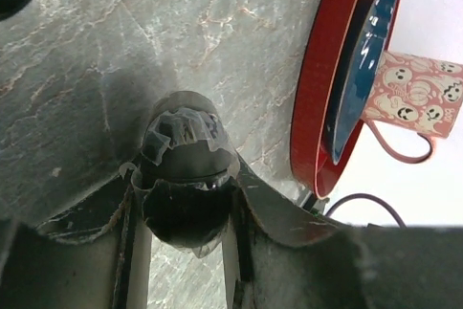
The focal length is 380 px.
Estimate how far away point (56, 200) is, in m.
0.12
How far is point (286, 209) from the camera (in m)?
0.09
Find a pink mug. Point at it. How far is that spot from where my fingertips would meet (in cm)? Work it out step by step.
Where the fingertips would meet: pixel (188, 154), depth ≈ 14.9 cm
Pink mug: pixel (417, 94), depth ≈ 41.0 cm
Ahead = object depth − fingertip depth = 41.0 − 14.9 = 26.1 cm
Right of the fingertips ≈ 25.0 cm
Down from the fingertips ≈ -3.3 cm
Straight-line distance = √(ahead² + right² + down²) = √(26.1² + 25.0² + (-3.3)²) = 36.3 cm
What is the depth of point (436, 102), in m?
0.40
